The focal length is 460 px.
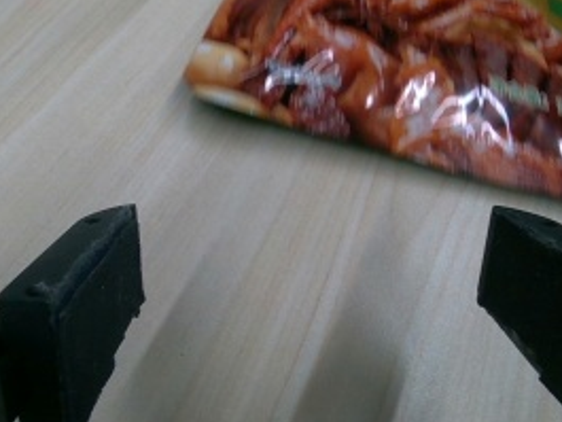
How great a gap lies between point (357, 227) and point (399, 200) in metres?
0.018

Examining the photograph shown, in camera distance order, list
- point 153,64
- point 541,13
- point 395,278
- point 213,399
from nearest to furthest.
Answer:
point 213,399
point 395,278
point 153,64
point 541,13

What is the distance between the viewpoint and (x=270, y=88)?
14.6 cm

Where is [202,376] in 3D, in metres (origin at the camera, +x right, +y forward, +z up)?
(-0.019, 0.114, -0.041)

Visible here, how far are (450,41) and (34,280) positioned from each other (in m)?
0.153

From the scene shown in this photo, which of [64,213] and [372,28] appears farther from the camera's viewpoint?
[372,28]

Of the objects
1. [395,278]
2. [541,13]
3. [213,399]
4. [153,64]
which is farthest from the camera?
[541,13]

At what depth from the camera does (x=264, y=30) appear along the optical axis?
154mm

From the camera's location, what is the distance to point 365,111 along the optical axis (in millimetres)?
147

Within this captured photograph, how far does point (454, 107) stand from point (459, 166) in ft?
0.065

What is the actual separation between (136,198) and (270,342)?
56 millimetres

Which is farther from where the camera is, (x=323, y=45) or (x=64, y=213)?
(x=323, y=45)

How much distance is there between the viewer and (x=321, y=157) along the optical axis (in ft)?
0.488

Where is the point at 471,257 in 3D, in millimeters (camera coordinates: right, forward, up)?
(58, 140, -14)

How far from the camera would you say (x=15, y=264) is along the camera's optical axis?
119 millimetres

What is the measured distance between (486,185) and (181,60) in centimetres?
11.2

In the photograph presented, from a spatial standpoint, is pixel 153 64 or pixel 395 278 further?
pixel 153 64

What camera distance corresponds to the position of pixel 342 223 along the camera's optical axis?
0.456 ft

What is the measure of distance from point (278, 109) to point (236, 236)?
4.4 cm

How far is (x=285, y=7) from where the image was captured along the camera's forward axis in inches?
6.24

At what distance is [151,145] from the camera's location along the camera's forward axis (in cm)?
14.2

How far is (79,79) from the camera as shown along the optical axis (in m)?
0.149

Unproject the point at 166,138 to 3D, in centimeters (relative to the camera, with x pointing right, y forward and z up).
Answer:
(-3.6, 14.4, 2.3)
